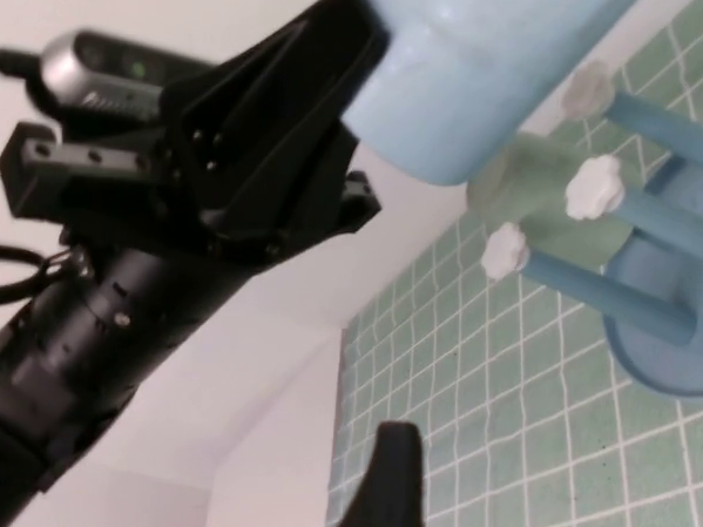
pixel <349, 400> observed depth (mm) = 830
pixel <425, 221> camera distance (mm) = 821
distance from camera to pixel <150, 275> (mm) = 250
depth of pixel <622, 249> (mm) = 486
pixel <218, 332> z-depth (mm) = 1006
